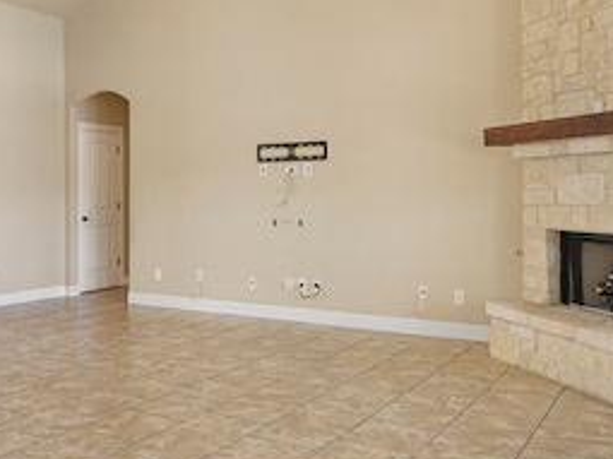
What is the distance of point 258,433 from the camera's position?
387cm

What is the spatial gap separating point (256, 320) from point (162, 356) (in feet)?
5.45

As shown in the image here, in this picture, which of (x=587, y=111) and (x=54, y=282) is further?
(x=54, y=282)

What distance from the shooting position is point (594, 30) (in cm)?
498

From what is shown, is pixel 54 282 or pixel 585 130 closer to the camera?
pixel 585 130

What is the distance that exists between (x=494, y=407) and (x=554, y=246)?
4.99 ft

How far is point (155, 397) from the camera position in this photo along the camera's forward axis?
447 cm

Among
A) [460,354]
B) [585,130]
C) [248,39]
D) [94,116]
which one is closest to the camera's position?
[585,130]

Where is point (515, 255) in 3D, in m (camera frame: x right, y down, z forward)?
(1.59, 0.19, 6.06)

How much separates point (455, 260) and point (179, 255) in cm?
291

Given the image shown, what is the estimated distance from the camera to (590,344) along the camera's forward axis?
467 centimetres

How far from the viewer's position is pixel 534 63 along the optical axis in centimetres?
543

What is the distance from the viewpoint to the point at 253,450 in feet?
11.9

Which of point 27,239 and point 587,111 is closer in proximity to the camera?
point 587,111

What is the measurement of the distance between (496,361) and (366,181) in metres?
1.92

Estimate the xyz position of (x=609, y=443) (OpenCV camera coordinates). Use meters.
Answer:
(1.44, 1.03, 3.88)

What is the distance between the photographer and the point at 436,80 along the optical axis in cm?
629

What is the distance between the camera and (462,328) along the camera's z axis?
6.29 m

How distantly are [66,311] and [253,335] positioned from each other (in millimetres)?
2288

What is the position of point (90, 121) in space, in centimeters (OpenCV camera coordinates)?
(-259, -129, 863)

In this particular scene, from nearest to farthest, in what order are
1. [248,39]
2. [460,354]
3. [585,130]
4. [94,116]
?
[585,130] < [460,354] < [248,39] < [94,116]

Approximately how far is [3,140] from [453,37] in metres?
4.71

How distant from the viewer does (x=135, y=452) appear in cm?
352
